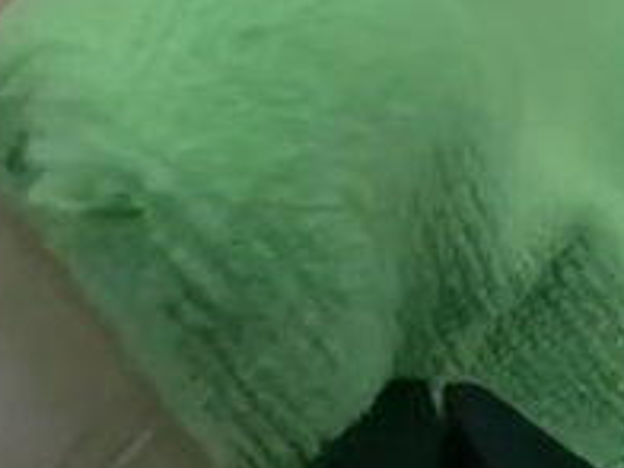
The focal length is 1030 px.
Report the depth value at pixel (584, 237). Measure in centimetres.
12.8 cm
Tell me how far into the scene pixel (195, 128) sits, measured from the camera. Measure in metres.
0.097 m
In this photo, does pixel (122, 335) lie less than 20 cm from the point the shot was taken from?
Yes
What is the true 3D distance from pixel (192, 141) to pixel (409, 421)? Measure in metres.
0.033 m
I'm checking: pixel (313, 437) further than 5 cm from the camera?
Yes
